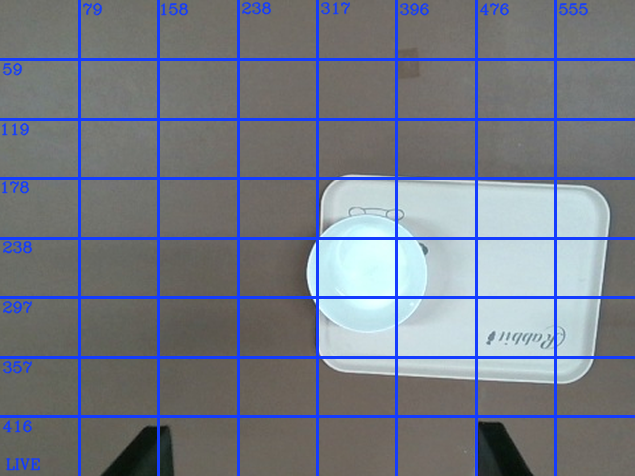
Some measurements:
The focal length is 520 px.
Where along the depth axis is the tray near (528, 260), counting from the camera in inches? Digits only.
21.2

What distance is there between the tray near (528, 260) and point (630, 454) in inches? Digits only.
10.2

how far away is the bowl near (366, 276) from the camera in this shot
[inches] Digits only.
21.4

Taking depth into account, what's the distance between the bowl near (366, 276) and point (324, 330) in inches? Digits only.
3.3

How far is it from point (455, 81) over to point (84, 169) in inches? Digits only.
16.2

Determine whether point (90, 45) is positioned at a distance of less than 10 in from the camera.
No

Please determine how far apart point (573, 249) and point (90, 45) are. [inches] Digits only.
22.0

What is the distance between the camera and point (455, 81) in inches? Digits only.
20.6

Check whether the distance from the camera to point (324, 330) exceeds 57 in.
No

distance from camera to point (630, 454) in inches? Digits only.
21.9

